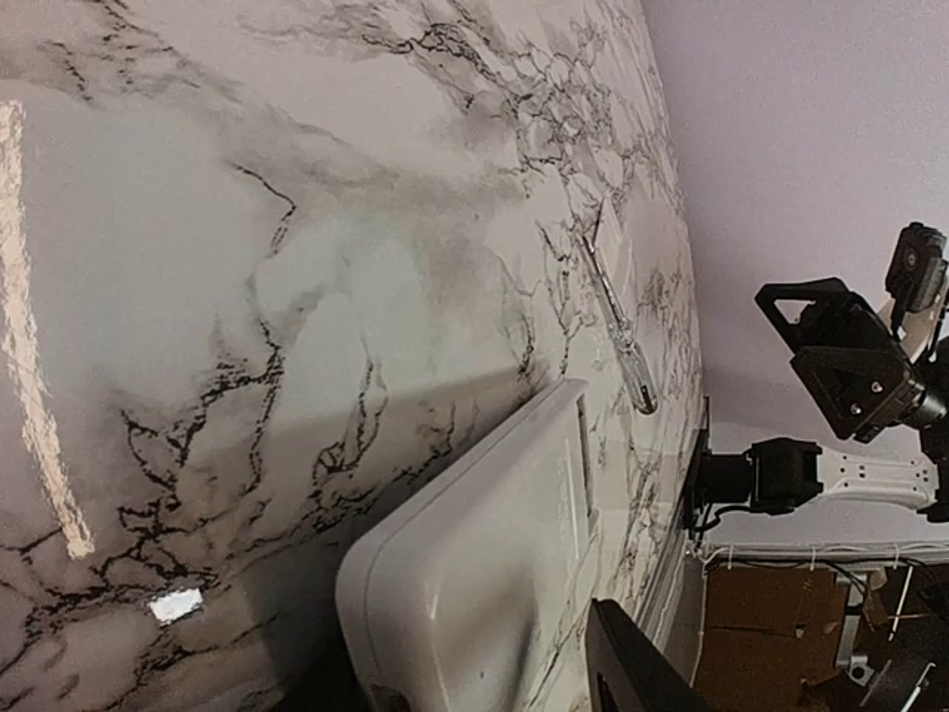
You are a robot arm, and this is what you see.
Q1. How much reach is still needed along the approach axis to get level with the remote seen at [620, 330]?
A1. 7.7 in

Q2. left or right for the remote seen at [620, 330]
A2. right

